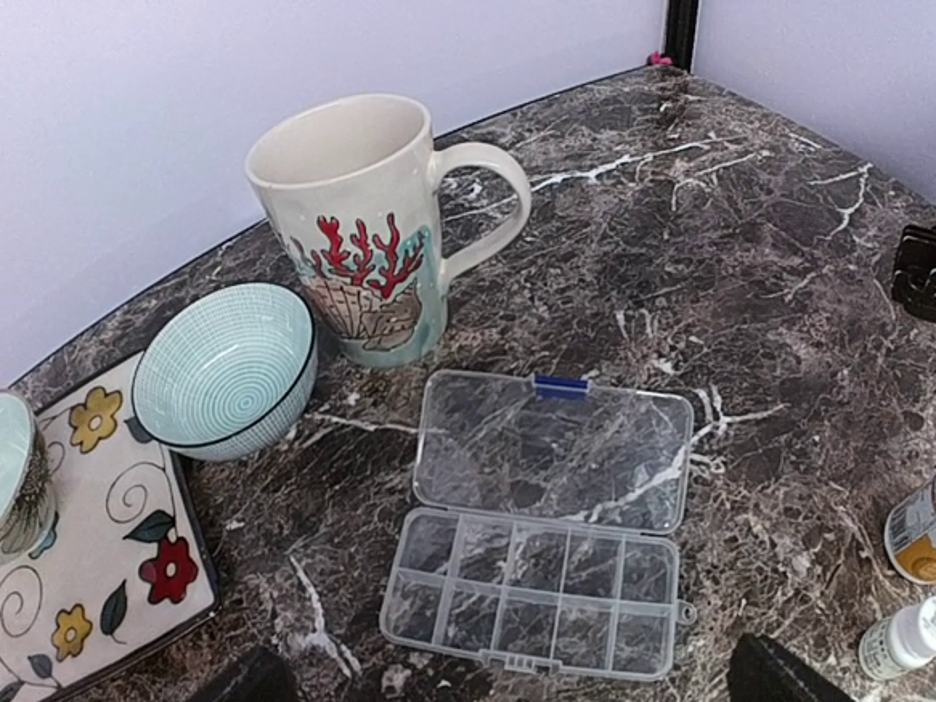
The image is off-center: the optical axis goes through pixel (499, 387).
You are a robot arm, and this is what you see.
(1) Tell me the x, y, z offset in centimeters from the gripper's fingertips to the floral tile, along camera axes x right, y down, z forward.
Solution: (-21.3, 5.3, 14.7)
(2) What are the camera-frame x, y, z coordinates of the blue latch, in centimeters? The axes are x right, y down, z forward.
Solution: (2.3, -0.1, 26.0)
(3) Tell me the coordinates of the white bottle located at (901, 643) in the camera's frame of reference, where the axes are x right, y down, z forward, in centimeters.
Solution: (17.1, 10.9, 17.4)
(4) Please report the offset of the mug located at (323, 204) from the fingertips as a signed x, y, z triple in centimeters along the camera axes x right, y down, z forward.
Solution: (-7.8, -13.2, 12.7)
